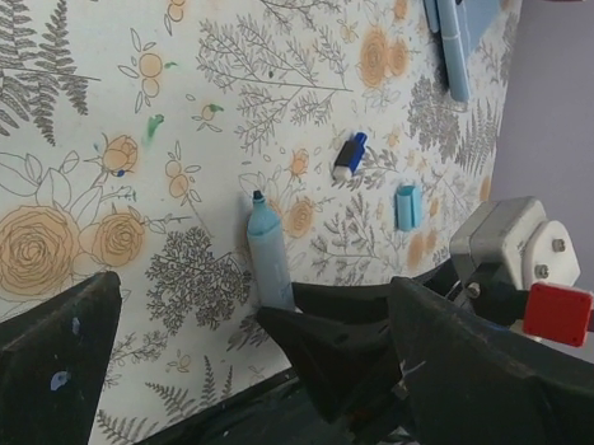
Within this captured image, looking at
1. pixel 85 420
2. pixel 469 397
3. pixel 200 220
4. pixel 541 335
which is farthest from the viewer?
pixel 200 220

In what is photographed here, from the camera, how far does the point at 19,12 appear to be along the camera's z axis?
17.5 centimetres

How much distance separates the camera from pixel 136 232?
23.7cm

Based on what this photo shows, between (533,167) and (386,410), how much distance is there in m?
0.572

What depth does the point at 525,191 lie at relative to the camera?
723 mm

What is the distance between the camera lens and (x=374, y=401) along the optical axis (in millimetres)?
254

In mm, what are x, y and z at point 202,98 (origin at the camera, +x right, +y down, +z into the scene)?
(-49, -64, 255)

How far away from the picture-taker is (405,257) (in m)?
0.511

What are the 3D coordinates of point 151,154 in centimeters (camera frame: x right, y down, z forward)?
(-7.0, -3.3, 23.6)

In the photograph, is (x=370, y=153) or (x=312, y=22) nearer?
(x=312, y=22)

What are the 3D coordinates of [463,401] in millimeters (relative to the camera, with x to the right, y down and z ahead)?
(32, 35, 99)

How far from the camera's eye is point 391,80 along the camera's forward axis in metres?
0.417

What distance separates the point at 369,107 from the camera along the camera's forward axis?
1.299 ft

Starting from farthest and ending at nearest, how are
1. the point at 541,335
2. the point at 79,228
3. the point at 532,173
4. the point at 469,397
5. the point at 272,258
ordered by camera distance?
1. the point at 532,173
2. the point at 272,258
3. the point at 79,228
4. the point at 541,335
5. the point at 469,397

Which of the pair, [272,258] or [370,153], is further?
[370,153]

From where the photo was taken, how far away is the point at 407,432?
0.247 metres

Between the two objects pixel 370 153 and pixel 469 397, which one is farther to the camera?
pixel 370 153

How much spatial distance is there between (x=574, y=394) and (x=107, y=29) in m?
0.208

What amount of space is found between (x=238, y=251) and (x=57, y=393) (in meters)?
0.201

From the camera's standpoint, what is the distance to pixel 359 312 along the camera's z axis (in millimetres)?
295

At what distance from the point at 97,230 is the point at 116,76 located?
0.225ft

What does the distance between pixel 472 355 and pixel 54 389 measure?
84 mm

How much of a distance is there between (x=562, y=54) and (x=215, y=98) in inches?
23.51
